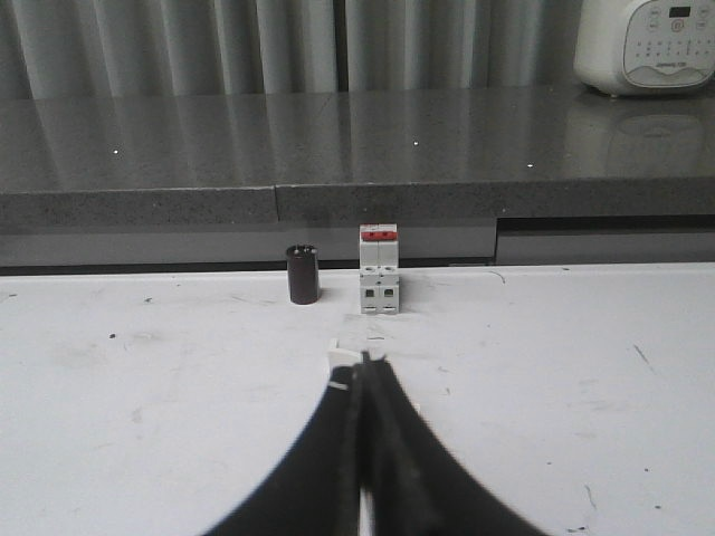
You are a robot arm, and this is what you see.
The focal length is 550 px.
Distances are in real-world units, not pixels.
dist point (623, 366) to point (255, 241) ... 37.4 cm
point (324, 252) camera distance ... 60.4 cm
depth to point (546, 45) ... 114.1 cm
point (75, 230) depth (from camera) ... 59.2 cm
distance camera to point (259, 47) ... 116.3 cm
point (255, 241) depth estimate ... 60.1 cm
